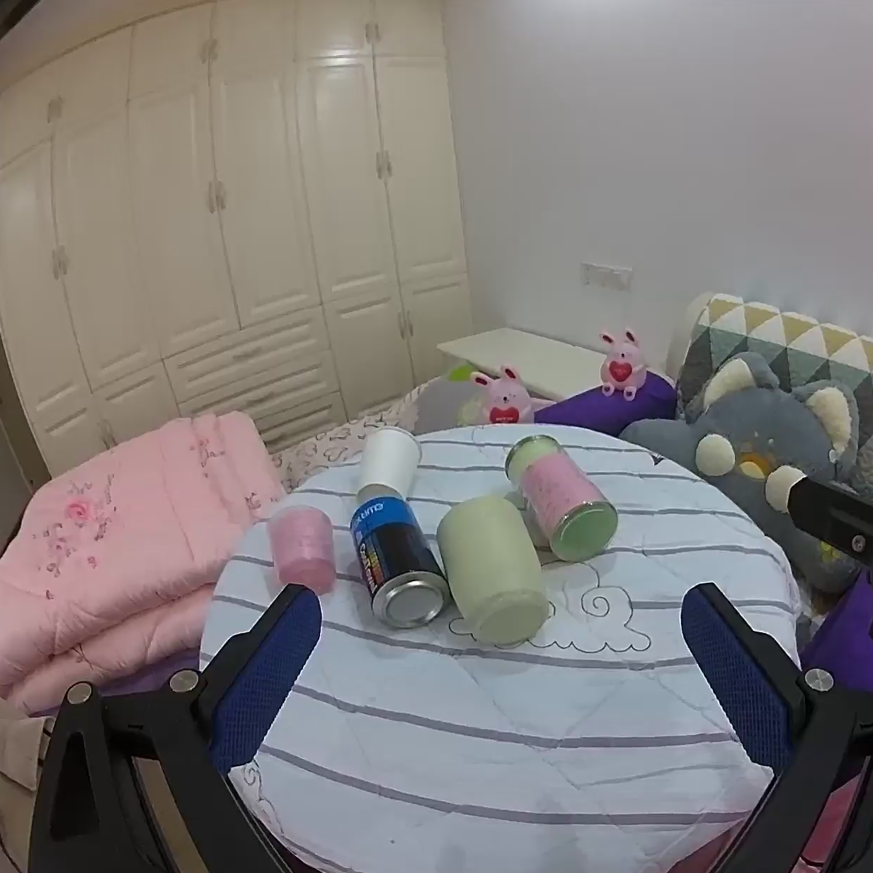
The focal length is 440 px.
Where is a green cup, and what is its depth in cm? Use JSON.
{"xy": [486, 546], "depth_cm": 32.5}
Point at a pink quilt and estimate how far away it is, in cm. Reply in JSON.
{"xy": [132, 559], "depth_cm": 64.0}
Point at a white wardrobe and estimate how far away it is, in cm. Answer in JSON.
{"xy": [226, 198], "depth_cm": 133.9}
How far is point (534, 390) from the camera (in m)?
1.40
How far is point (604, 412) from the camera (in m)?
0.97
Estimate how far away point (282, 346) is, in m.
1.78
